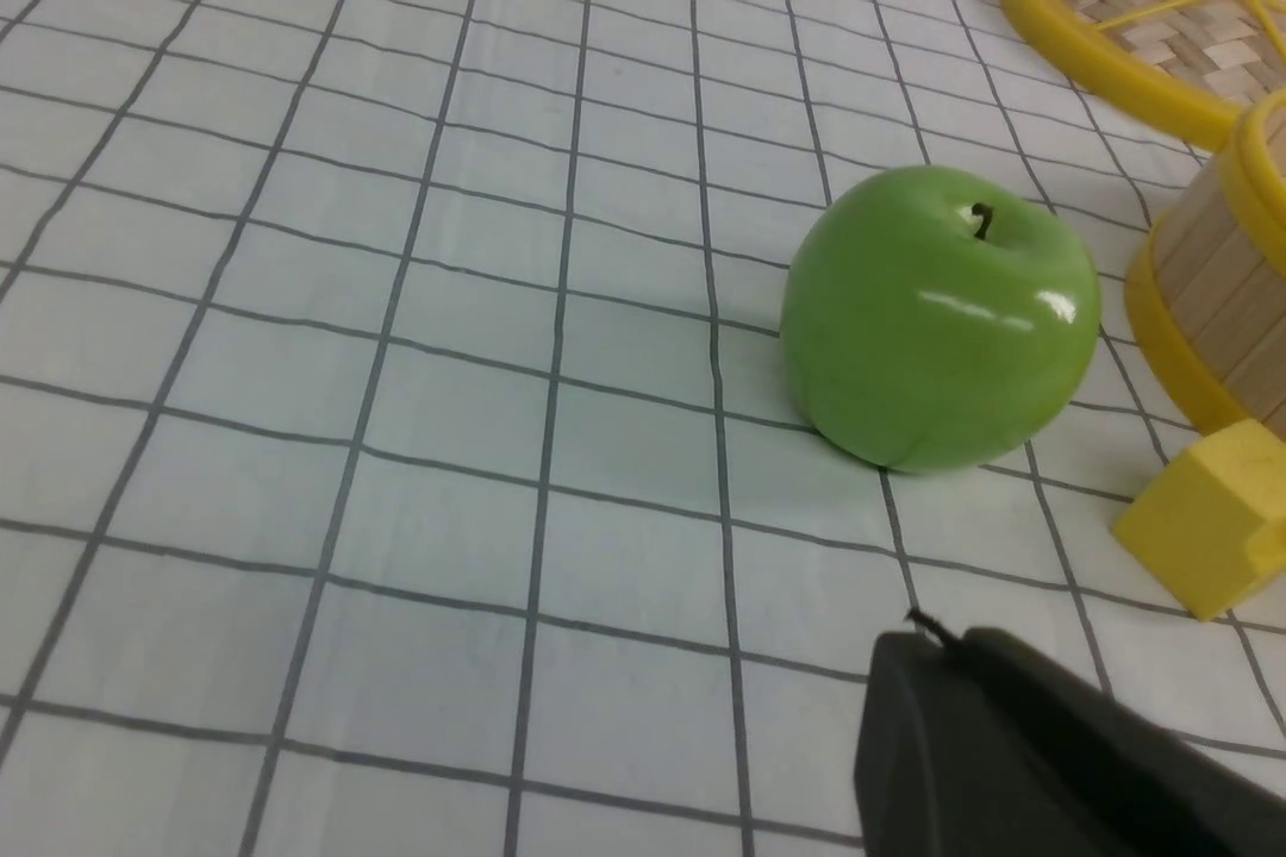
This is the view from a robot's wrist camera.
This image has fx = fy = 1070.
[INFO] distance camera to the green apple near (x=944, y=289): 10 inches.
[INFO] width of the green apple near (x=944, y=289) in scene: 3 inches.
